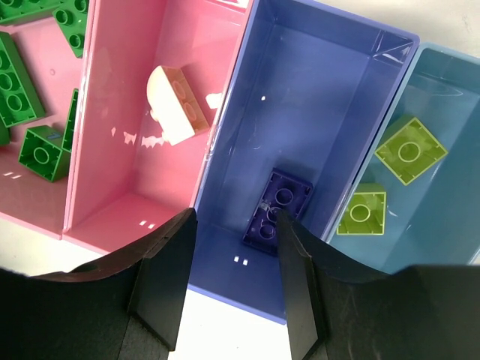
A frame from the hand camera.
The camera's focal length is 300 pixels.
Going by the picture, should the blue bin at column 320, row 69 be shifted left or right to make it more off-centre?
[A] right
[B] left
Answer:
[A] right
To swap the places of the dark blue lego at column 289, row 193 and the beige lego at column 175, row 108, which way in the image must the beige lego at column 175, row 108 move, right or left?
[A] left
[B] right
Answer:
[B] right
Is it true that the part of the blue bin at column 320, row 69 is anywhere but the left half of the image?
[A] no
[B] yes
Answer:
[B] yes
